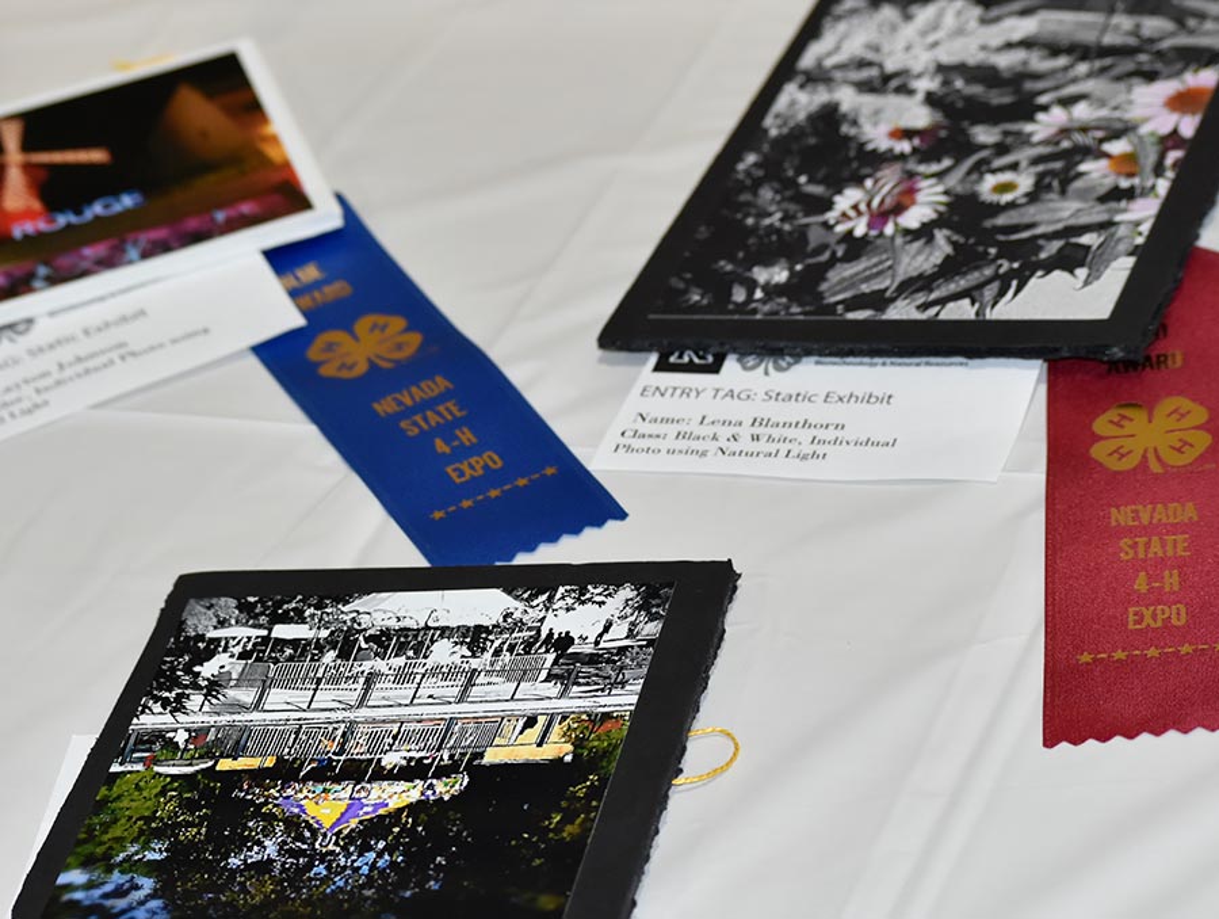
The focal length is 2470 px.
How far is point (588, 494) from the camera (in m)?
0.637
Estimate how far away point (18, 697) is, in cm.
61.8
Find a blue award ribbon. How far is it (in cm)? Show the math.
Location: (423, 410)
Opposite edges: (274, 250), (545, 540)
Span in pixels = √((545 − 274)² + (540 − 250)²) = 397 px
Real span ≈ 10.9 cm
Depth = focal length × real span ÷ span in pixels = 2470 × 10.9 ÷ 397 = 67.8 cm
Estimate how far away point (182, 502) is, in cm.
66.6
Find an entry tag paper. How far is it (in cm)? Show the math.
Location: (821, 416)
Opposite edges: (614, 420), (1024, 412)
Span in pixels = √((1024 − 614)² + (420 − 412)²) = 410 px
Real span ≈ 10.7 cm
Depth = focal length × real span ÷ span in pixels = 2470 × 10.7 ÷ 410 = 64.5 cm
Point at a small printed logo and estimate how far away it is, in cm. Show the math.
Location: (365, 346)
Opposite edges: (310, 359), (421, 335)
Span in pixels = √((421 − 310)² + (359 − 335)²) = 114 px
Real span ≈ 3.3 cm
Depth = focal length × real span ÷ span in pixels = 2470 × 3.3 ÷ 114 = 71.5 cm
